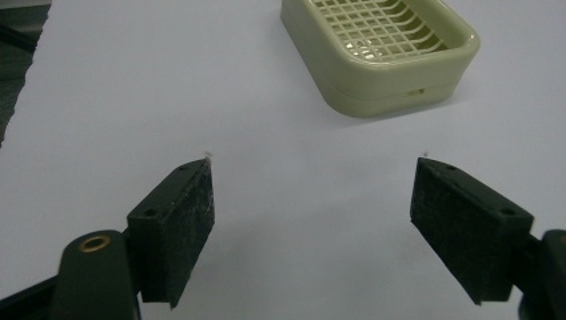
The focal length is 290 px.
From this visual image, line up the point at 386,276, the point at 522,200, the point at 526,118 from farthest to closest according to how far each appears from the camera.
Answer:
the point at 526,118 → the point at 522,200 → the point at 386,276

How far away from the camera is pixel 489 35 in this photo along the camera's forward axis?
8.53 inches

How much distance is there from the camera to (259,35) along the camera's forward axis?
203 mm

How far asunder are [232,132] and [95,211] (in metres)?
0.072

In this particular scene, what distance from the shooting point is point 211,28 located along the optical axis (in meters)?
0.205

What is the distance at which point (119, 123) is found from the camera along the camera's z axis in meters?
0.154

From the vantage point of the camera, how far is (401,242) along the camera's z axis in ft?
0.407

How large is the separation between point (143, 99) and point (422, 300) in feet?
0.555

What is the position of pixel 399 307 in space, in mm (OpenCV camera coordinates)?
(44, 56, 109)

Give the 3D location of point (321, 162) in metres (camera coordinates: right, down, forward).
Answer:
(0.019, 0.001, 0.146)

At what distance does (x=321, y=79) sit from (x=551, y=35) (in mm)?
196

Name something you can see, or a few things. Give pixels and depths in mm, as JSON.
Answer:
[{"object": "soap dish", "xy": [381, 51], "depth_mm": 172}]

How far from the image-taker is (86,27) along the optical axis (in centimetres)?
20.1

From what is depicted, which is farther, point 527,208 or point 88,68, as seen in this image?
point 88,68

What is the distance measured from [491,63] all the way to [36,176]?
27.7cm

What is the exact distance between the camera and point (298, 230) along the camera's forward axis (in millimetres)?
125

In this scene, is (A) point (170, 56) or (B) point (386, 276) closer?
(B) point (386, 276)

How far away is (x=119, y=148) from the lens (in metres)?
0.145
